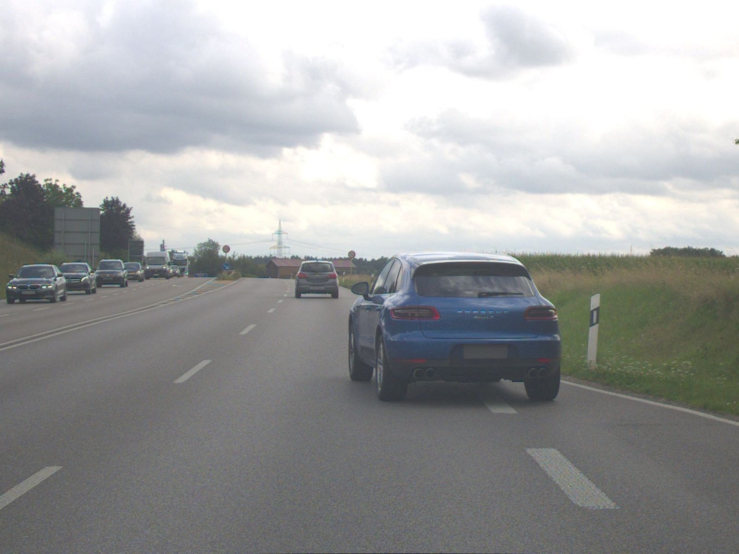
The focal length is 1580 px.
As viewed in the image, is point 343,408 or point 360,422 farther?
point 343,408

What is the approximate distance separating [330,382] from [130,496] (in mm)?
9175

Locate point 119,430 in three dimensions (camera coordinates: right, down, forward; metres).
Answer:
(-2.19, 1.34, 13.86)

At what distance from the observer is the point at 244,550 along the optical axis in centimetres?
823

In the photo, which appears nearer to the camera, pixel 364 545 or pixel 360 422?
pixel 364 545

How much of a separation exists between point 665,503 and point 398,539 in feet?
7.12

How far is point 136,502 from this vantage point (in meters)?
9.82

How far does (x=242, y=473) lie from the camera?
11.2m

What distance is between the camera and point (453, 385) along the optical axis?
15759 millimetres

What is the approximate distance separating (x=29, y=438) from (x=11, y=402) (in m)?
3.61

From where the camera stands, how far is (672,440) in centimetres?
1340

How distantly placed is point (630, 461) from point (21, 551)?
525 cm

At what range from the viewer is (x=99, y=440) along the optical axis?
1323 cm

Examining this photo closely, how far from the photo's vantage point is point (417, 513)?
946 centimetres

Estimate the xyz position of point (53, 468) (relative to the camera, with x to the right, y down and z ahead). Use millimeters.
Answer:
(-2289, 1380, 11476)

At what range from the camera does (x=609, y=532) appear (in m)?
8.82

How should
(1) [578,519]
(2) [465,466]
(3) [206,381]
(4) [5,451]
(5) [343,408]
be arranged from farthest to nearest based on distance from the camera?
(3) [206,381] → (5) [343,408] → (4) [5,451] → (2) [465,466] → (1) [578,519]

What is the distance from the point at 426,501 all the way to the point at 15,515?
2.54 metres

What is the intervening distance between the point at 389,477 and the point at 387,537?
235 cm

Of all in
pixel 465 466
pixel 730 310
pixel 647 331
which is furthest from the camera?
pixel 647 331

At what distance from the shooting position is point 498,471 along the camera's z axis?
1128 centimetres

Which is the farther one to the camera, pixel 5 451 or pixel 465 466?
pixel 5 451

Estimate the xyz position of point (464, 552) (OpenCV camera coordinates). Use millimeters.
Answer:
(495, 1423, 8211)
